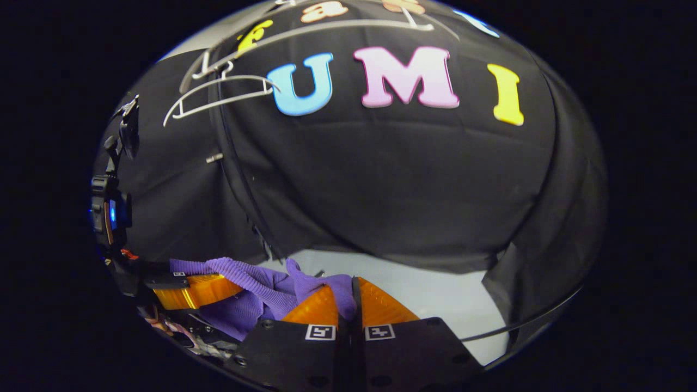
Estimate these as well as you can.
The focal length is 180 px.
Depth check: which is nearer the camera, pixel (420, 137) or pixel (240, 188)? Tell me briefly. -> Of pixel (420, 137) and pixel (240, 188), nearest the camera position is pixel (420, 137).
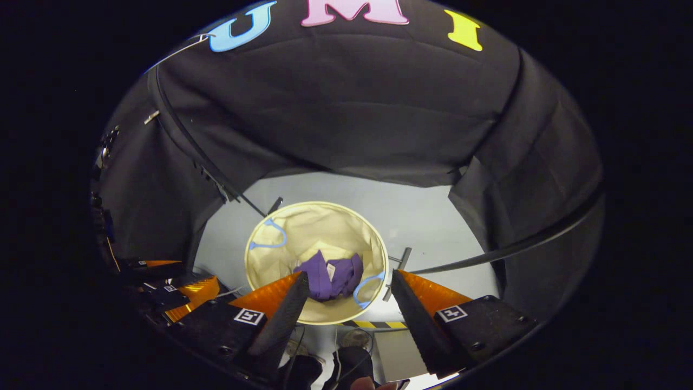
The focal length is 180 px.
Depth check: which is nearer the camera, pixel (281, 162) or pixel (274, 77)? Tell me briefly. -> Of pixel (281, 162) and pixel (274, 77), nearest the camera position is pixel (274, 77).
